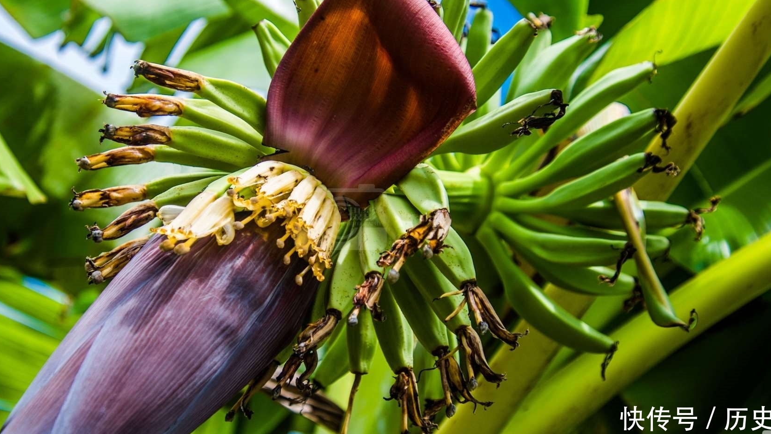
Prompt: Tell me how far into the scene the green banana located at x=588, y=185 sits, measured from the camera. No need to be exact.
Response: about 57 centimetres

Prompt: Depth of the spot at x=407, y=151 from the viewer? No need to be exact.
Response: about 50 centimetres

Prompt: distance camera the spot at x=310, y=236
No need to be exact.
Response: about 47 centimetres

